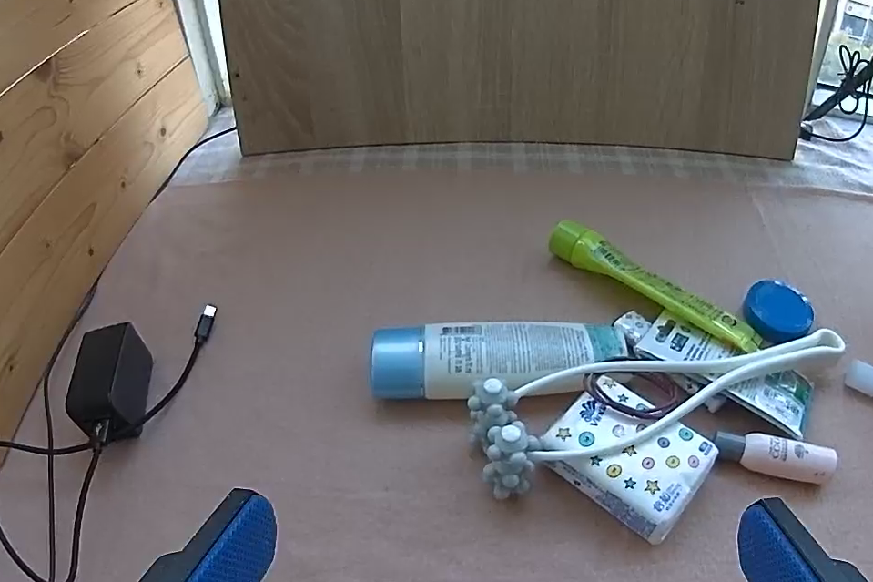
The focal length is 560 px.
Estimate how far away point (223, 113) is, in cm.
56.1
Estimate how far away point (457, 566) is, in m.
0.25
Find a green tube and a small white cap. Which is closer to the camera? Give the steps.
Green tube: at (578, 246), depth ≈ 36.0 cm
Small white cap: at (861, 377), depth ≈ 30.4 cm
Compare the depths: 30.4 < 36.0
Closer: small white cap
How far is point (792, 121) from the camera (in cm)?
46.5
